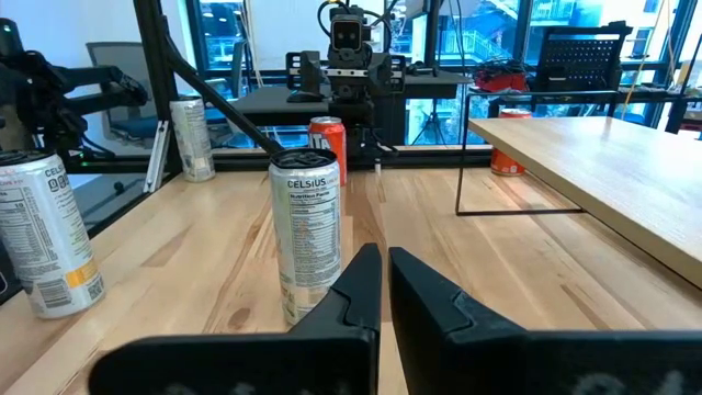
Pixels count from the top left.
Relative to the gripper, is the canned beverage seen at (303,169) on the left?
yes
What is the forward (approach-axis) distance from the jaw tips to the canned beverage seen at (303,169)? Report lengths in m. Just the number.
0.159
